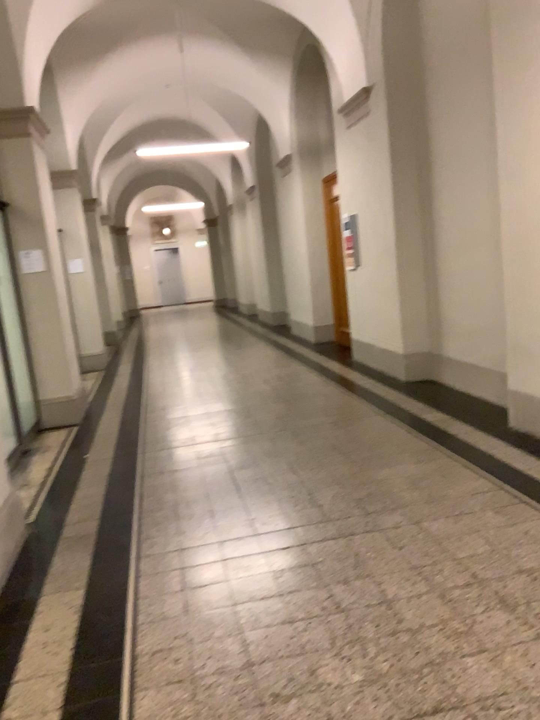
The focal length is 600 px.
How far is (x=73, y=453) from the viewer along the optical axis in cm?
483

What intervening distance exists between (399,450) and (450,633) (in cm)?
205

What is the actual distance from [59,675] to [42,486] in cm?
208

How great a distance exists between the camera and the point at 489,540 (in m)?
2.82

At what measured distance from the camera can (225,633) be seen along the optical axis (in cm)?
231

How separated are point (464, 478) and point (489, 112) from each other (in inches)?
109

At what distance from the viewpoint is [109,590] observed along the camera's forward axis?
2711mm

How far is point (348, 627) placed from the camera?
2.27m

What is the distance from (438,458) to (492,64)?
2764 millimetres

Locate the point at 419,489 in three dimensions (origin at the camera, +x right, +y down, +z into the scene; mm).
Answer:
(872, 796, 3484)

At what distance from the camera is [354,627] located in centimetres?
227

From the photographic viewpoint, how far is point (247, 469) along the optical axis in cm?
411

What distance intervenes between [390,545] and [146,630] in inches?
46.9

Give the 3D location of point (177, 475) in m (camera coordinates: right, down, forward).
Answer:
(-0.63, 0.84, 4.12)

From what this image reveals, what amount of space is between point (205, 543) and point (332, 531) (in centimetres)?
65

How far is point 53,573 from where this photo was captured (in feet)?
9.58

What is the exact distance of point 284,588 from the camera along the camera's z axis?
260 cm

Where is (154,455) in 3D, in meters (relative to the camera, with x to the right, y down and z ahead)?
(-0.87, 0.79, 4.57)
